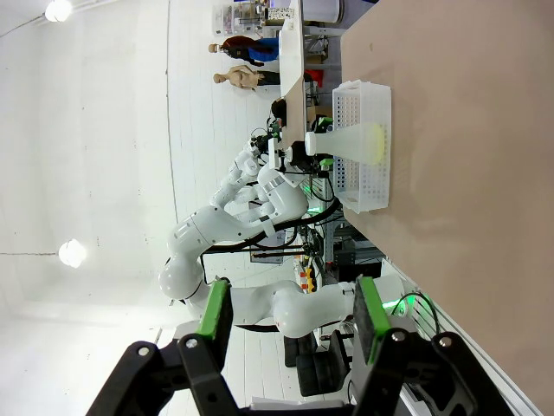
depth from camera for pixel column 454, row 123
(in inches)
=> 16 in
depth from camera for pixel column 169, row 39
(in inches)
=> 125 in
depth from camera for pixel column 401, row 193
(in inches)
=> 24 in
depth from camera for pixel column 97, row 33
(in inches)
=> 117 in
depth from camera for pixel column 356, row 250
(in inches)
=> 84 in
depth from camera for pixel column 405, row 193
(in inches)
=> 23 in
